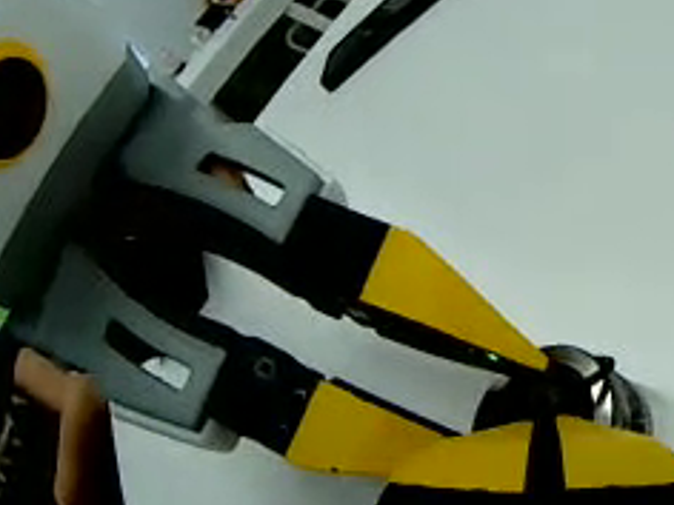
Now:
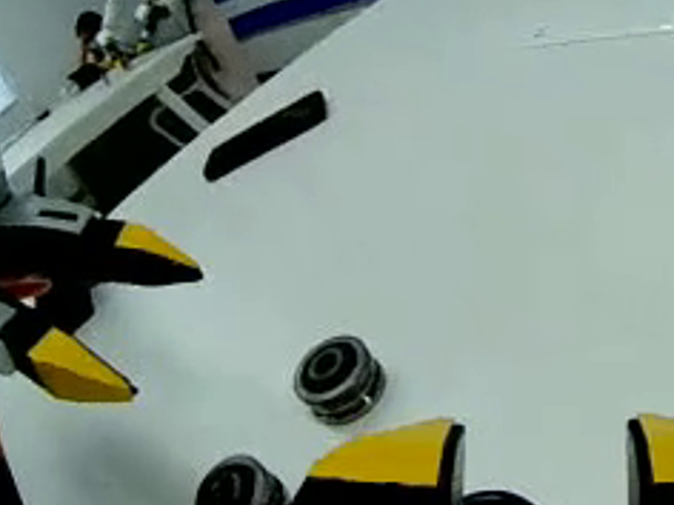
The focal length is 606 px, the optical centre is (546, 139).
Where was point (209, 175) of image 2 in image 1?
[330, 82]
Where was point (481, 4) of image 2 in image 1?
out of view
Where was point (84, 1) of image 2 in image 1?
out of view
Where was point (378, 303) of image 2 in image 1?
[597, 254]
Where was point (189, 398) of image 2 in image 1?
hidden
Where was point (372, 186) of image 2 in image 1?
[546, 47]
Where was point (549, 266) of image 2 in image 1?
out of view
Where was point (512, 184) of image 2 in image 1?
out of view
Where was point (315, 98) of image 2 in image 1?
out of view
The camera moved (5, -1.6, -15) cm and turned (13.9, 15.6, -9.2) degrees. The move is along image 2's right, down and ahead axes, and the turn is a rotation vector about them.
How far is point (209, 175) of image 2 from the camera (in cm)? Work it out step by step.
Same point in image 1: (330, 82)
Lens distortion: too large to triangulate
Depth: about 56.0 cm
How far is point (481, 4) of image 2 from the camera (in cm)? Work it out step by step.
Same point in image 1: out of view, so can't triangulate
Depth: about 75.2 cm
